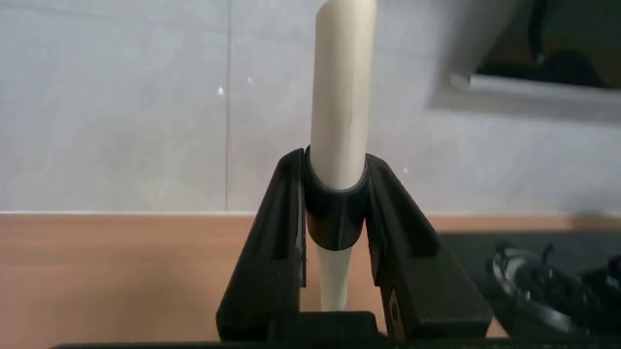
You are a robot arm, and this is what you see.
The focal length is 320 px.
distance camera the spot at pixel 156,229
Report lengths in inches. Approximately 25 in.
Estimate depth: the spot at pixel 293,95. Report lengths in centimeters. It's about 65 cm away.
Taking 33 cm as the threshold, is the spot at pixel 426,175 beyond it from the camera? yes
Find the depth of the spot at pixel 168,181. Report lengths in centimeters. Roughly 70 cm from the viewpoint.
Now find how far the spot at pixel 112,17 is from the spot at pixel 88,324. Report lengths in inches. Approximately 19 in.
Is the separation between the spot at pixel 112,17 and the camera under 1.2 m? yes
